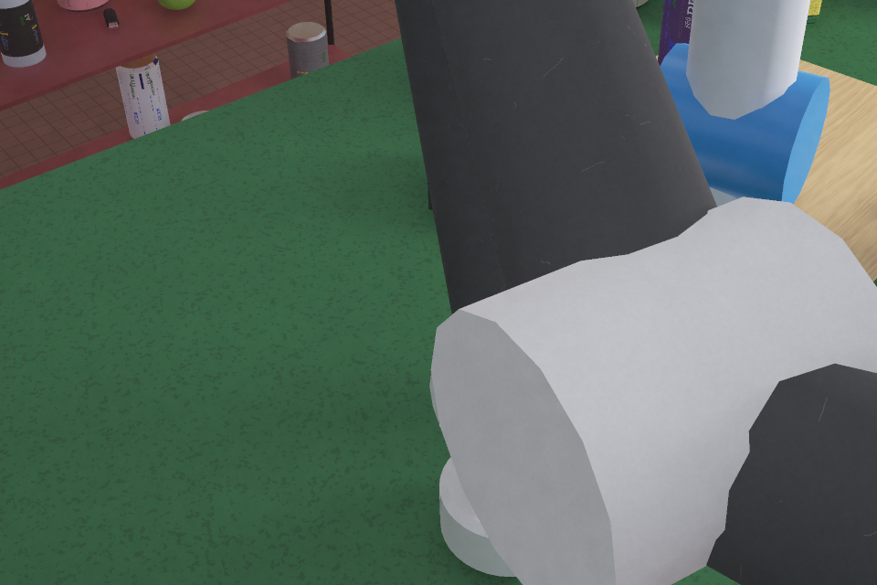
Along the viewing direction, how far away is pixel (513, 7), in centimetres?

~23.4 centimetres.

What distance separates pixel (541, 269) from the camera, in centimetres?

~20.3 centimetres.

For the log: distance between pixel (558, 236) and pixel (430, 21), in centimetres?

~28.4 centimetres.

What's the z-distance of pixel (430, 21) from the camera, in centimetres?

~46.9 centimetres.

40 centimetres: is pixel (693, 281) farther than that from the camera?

No.

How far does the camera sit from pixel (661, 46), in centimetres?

~88.4 centimetres.

